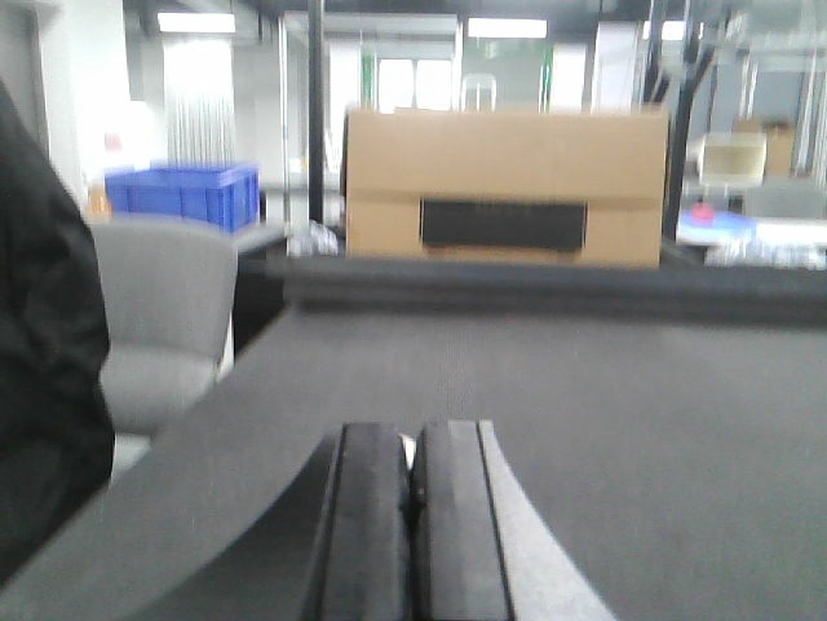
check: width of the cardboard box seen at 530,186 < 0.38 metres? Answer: Yes.
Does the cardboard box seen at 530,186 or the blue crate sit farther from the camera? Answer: The blue crate.
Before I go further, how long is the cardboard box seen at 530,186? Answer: 0.46 metres.
